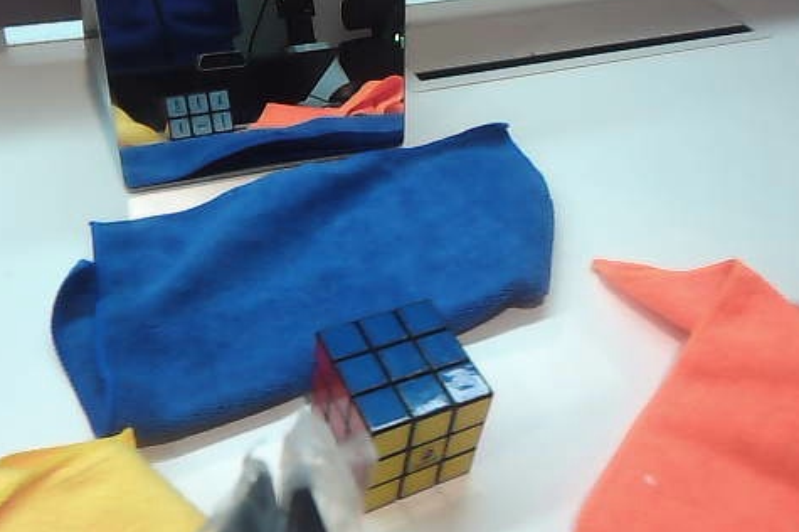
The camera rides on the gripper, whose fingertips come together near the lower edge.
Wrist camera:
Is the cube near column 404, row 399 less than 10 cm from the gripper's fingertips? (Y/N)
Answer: N.
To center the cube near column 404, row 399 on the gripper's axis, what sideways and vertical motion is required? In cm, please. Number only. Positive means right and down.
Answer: 2.9, 13.9
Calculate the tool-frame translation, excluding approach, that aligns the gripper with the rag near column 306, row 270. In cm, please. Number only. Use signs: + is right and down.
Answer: -2.0, 16.4
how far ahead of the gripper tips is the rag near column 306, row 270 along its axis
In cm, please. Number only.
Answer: 29.5
